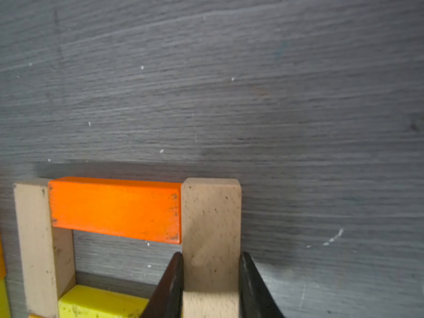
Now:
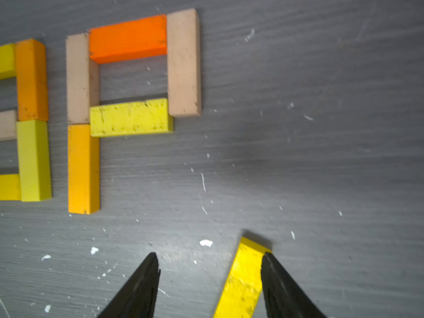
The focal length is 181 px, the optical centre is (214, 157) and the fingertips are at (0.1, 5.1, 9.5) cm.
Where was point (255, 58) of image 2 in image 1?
[338, 278]
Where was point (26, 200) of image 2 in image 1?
out of view
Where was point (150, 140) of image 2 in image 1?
out of view
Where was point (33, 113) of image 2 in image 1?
out of view
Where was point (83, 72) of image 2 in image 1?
[44, 248]
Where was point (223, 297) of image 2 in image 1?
out of view
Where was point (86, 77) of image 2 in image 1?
[49, 254]
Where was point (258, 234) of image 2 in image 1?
out of view
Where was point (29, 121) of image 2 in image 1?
out of view
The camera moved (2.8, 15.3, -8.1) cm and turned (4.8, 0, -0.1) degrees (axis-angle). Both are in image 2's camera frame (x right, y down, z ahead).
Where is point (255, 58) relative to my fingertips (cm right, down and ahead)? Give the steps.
Match in image 1: (338, 278)
Lens distortion: small
Corrected for the turn = (338, 278) rotated by (-4.8, 0, 0.1) degrees = (346, 302)
Parallax in y = 302 - 58 = 244 px
Pixels from centre = 302 - 157 = 145 px
Depth = (focal length · move down - pixels from centre · move ahead) / parallax = (181 · 15.3 - 145 · (-8.1)) / 244 = (2769.3 - (-1174.5)) / 244 = 3943.8 / 244 = 16.2 cm
Right of the camera ≈ 3.7 cm
Down from the camera ≈ -8.3 cm
Offset = (right, down, depth) - fingertips = (3.7, -8.3, 16.2) - (0.1, 5.1, 9.5) = (3.6, -13.4, 6.7) cm
Between the fingers? no
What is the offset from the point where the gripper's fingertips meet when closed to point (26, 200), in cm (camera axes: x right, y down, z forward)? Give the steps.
Match in image 1: out of view, so can't triangulate
Depth by eye ≈ 22.0 cm
Right of the camera ≈ -22.9 cm
Down from the camera ≈ 4.9 cm
Offset = (right, down, depth) - fingertips = (-22.9, 4.9, 22.0) - (0.1, 5.1, 9.5) = (-23.0, -0.2, 12.5) cm
Between the fingers? no
